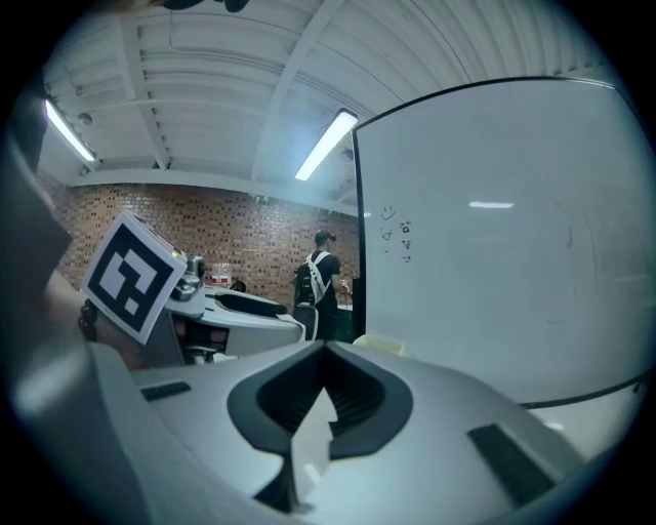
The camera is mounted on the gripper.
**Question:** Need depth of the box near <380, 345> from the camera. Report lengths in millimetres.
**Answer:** About 373 mm.

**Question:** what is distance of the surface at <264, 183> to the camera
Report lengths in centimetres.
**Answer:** About 236.0 cm.

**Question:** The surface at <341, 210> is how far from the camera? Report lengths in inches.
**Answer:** About 123.2 in.

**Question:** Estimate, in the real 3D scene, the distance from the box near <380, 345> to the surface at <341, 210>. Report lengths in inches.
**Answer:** About 119.7 in.

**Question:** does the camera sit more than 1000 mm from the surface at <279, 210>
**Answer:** Yes.

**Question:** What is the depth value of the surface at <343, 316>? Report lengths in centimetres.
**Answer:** About 239.6 cm.

